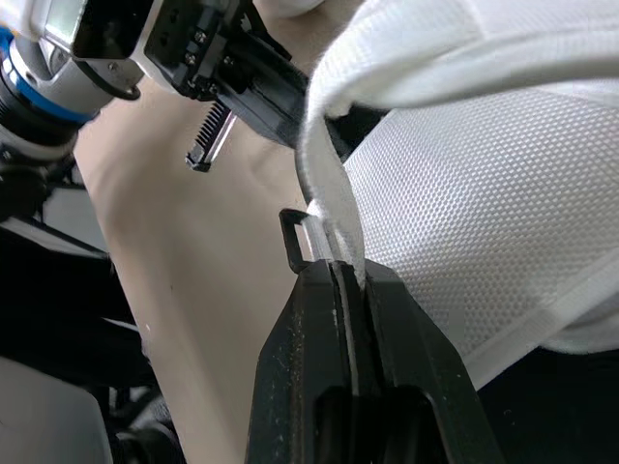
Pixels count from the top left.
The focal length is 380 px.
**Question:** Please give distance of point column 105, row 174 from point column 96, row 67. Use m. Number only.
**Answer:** 0.156

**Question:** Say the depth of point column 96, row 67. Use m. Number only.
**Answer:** 0.219

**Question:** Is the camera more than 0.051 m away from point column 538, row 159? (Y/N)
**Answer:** Y.

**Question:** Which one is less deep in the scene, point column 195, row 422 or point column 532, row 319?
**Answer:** point column 532, row 319

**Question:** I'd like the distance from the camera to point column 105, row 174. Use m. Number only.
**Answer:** 0.353

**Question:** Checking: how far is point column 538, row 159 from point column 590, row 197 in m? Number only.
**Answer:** 0.015

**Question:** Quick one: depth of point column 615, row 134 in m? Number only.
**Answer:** 0.079

